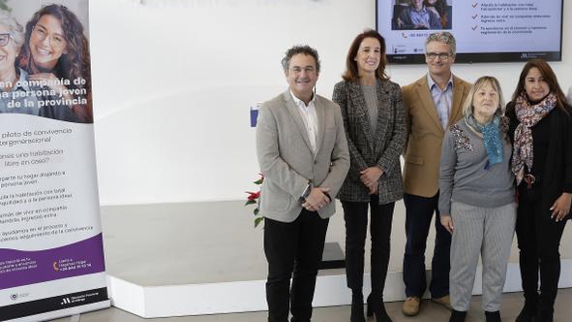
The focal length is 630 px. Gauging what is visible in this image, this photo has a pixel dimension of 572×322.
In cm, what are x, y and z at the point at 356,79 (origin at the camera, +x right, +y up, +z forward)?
(37, 43, 328)

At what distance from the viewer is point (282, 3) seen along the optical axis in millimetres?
5781

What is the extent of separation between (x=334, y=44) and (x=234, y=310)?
2992 millimetres

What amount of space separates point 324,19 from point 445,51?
272cm

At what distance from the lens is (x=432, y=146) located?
11.2 feet

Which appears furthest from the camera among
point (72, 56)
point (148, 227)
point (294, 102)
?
point (148, 227)

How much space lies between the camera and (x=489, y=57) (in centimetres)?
585

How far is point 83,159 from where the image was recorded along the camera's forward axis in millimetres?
3736

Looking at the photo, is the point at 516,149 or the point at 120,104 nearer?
the point at 516,149

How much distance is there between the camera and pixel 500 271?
10.8 ft

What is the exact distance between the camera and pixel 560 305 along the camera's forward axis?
3693mm

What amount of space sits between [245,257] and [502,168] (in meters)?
1.85

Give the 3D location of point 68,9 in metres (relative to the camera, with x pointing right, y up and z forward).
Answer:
(-1.21, 0.84, 3.58)

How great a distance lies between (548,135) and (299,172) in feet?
4.20

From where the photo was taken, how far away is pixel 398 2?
5.71 metres

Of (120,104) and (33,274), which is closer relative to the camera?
(33,274)

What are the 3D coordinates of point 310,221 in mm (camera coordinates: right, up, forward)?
(118, -291, 3051)

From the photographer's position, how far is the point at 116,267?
13.7 feet

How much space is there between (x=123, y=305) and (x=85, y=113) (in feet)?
3.82

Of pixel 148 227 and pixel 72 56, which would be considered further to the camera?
pixel 148 227

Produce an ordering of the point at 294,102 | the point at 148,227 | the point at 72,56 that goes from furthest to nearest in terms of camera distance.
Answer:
1. the point at 148,227
2. the point at 72,56
3. the point at 294,102

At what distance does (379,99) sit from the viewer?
3249mm

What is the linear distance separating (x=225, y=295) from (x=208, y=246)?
0.80 meters
